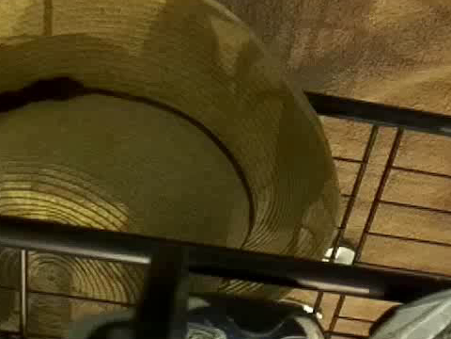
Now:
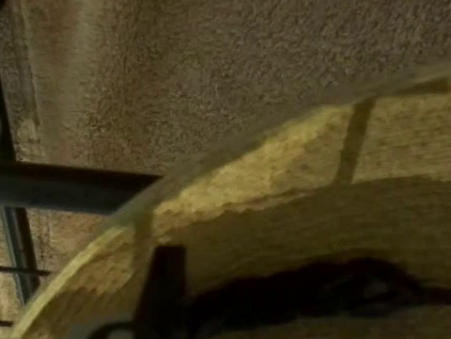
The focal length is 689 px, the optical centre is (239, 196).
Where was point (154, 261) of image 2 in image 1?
on the gripper
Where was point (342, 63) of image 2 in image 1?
hidden
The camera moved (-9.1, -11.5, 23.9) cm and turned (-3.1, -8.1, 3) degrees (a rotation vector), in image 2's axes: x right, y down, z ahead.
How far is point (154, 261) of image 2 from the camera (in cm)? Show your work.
In image 1: it moves with the camera, so can't triangulate
Depth: about 14.5 cm
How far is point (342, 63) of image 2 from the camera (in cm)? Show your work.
In image 1: hidden, so can't triangulate
Depth: about 33.2 cm
